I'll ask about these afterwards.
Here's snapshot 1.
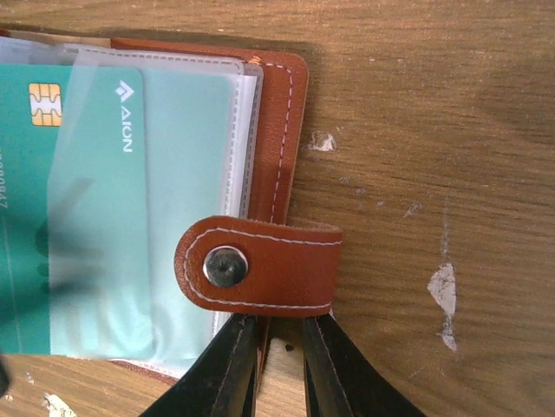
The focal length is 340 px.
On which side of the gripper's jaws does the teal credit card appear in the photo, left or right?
left
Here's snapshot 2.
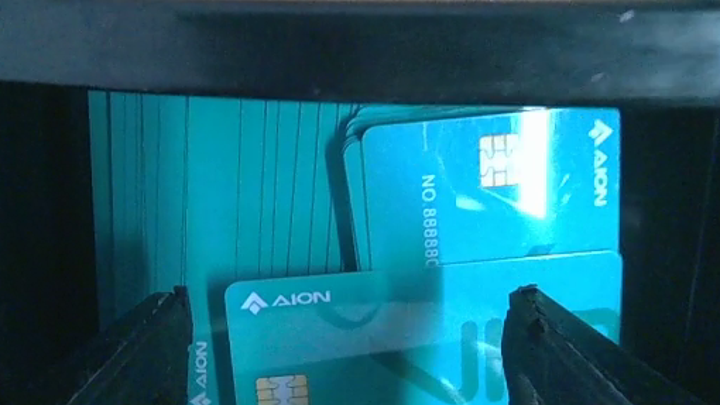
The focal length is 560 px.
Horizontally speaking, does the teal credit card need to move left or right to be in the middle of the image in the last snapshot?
left
